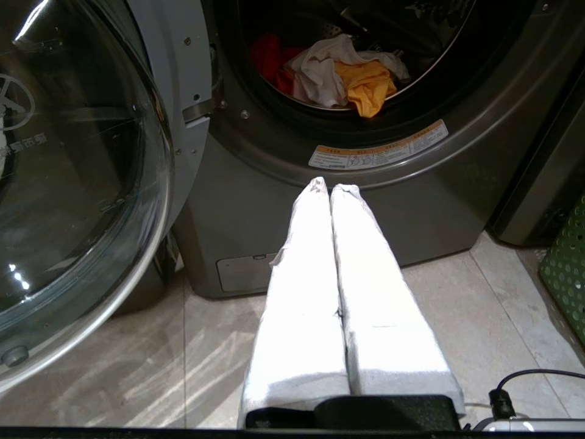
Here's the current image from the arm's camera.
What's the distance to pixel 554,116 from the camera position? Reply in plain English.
Pixel 554,116 lies at roughly 70.4 centimeters from the camera.

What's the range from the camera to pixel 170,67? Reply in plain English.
From where the picture was taken, pixel 170,67 is about 39.0 centimeters away.

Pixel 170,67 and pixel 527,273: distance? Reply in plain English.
Going straight from pixel 170,67 to pixel 527,273 covers 85.9 centimeters.

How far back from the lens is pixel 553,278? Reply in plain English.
From where the picture was taken, pixel 553,278 is about 81.8 centimeters away.

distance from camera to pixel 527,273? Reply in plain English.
Pixel 527,273 sits 88.6 centimeters from the camera.

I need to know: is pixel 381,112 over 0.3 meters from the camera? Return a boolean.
True

